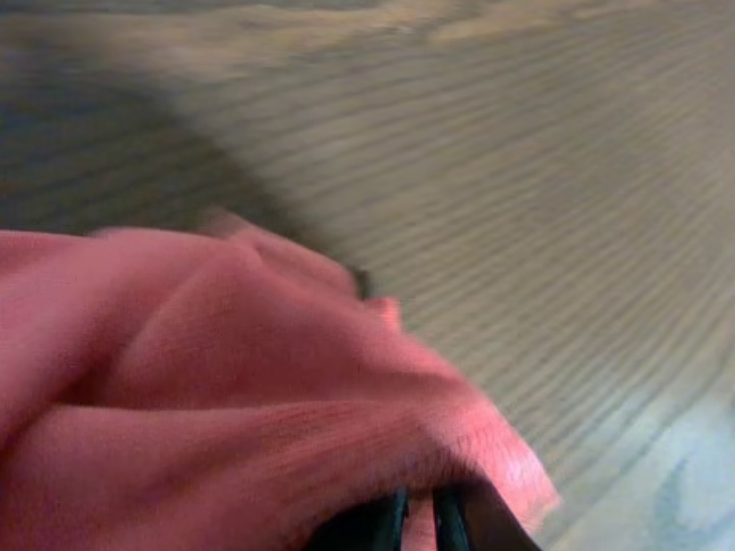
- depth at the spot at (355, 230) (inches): 5.5
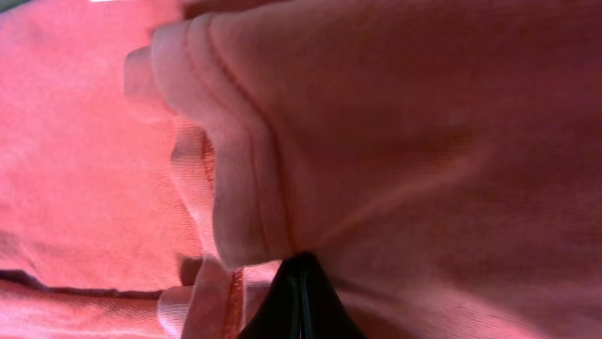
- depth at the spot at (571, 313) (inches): 2.9
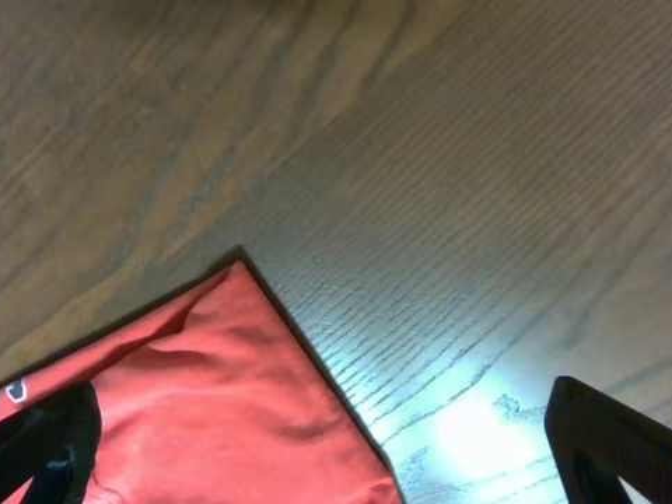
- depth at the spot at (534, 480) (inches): 10.9
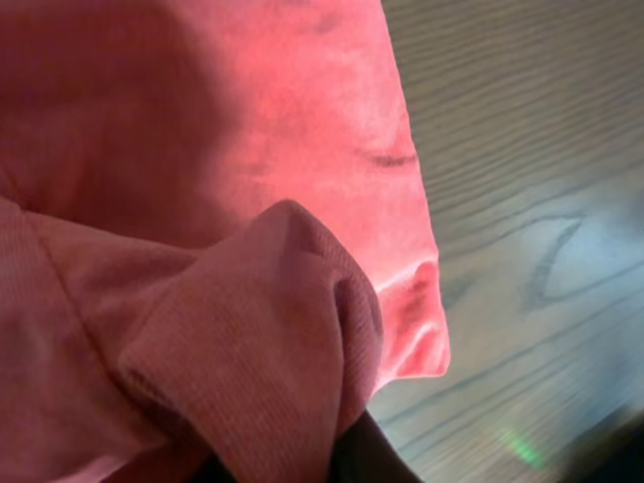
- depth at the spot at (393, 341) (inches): 8.0
